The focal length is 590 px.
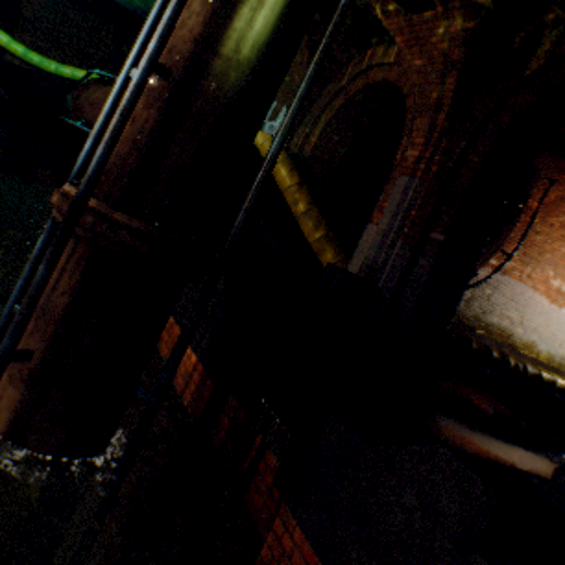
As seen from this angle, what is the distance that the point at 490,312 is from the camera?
1555 centimetres

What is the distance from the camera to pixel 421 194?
7.80m

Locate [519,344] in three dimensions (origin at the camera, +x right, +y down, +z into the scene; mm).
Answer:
(6401, 1535, 16226)

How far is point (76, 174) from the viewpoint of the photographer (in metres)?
4.78

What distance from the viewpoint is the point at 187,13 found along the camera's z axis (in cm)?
400

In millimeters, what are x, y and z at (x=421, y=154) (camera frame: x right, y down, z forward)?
(1911, -1789, 7858)

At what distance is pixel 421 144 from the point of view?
791 centimetres

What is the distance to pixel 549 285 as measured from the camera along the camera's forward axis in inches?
630

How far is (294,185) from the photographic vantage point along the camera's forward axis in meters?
9.92

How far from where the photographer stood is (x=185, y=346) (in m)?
4.38

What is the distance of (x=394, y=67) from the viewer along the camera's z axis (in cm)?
988

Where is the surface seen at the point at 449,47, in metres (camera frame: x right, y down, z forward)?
(2.18, -3.09, 7.28)
